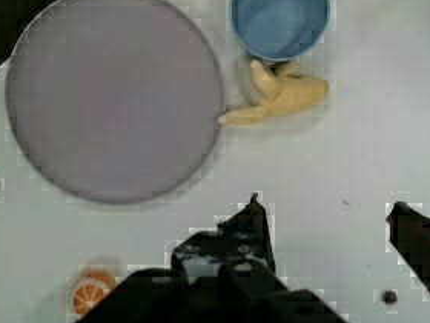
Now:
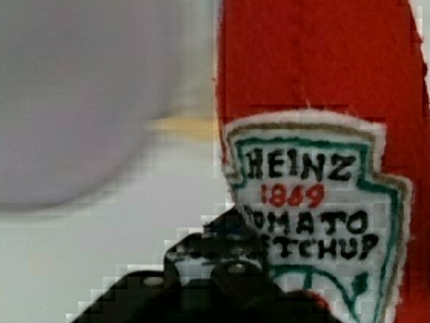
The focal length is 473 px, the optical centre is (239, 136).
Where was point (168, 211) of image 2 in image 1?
[160, 222]
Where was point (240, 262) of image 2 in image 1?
on the gripper
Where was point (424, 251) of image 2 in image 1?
moved
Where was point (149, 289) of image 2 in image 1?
on the gripper
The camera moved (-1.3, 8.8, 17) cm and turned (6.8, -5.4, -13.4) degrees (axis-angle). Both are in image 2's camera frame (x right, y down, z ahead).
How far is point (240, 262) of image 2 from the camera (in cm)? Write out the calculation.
Match in image 1: it moves with the camera, so can't triangulate
Depth by eye ≈ 11.1 cm
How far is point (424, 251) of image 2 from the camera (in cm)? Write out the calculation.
Match in image 1: it moved, so can't triangulate
Depth by eye ≈ 14.8 cm
